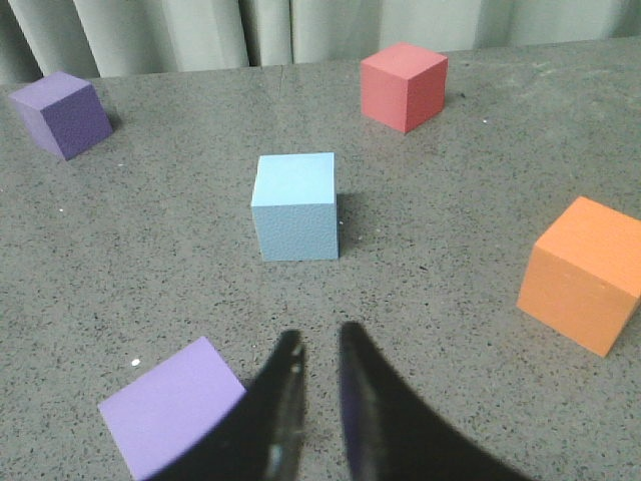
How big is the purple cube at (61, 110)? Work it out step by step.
True span ≈ 8.2 cm
Opposite edges: (44, 78), (83, 150)
Span in the image = √((83 - 44)² + (150 - 78)²) = 82 px
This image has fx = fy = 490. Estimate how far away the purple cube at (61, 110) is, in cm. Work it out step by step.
Distance = focal length · true span / span in the image = 490 · 8.2 / 82 = 49.0 cm
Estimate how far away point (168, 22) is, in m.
0.624
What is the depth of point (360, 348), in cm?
10.0
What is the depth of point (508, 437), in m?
0.279
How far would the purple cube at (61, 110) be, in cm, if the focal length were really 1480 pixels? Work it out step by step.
Distance = focal length · true span / span in the image = 1480 · 8.2 / 82 = 148.0 cm
